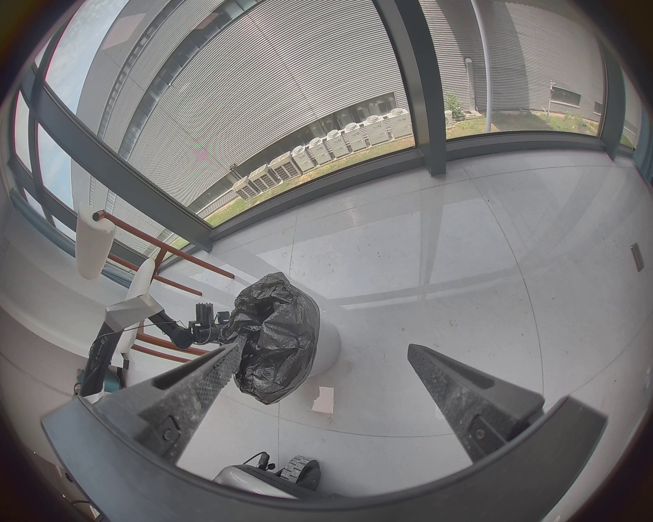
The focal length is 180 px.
Out of point 252,215 and point 466,188, closest to the camera is point 466,188.
Point 416,166 lies at roughly 656 millimetres from the camera.
The estimated depth of point 274,372 from the camera is 299 millimetres.
The scene depth at point 196,239 is 1045 millimetres.
Seen from the camera, point 236,215 lies at a depth of 1069 millimetres.
Point 252,215 and point 466,188 are 1063 millimetres apart.
